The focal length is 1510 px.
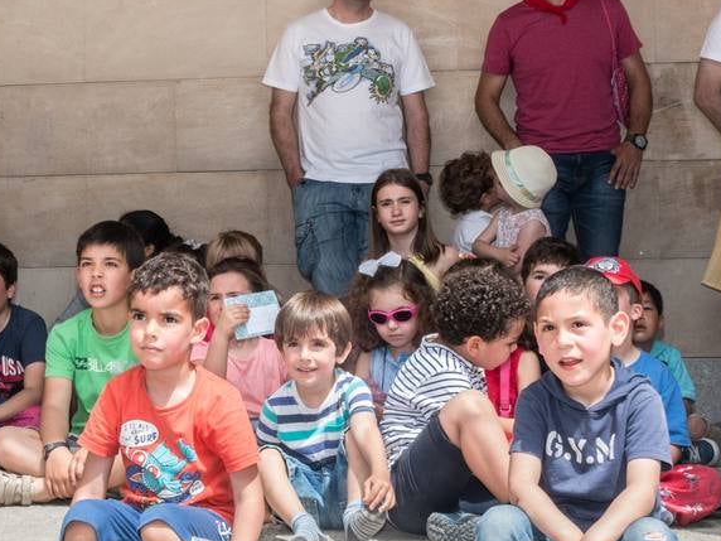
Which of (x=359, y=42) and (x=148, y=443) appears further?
(x=359, y=42)

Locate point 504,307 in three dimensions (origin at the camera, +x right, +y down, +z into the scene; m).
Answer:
(0.47, 0.12, 5.01)

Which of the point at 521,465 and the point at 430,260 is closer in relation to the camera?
the point at 521,465

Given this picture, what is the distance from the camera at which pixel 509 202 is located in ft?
23.2

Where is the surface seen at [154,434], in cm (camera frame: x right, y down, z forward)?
(-61, 48, 447)

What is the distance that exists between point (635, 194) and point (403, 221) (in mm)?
1693

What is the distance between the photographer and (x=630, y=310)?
546cm

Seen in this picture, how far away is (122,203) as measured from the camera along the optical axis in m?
8.11

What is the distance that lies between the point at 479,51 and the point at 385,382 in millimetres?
2768

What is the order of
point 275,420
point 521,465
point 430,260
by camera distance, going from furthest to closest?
point 430,260 → point 275,420 → point 521,465

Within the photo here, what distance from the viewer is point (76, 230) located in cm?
813

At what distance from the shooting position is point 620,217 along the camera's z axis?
736 centimetres

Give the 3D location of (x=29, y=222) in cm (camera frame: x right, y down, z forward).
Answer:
(-180, -26, 816)

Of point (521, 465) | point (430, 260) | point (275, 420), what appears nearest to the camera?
point (521, 465)

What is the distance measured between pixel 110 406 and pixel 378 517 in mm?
924

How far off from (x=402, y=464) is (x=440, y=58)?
341 cm

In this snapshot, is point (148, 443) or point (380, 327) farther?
point (380, 327)

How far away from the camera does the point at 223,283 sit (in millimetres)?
5937

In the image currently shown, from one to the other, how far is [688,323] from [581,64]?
4.79 ft

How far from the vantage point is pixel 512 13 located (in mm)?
7520

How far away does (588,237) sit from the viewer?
24.1ft

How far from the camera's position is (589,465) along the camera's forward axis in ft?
14.2

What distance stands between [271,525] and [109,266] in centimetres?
127
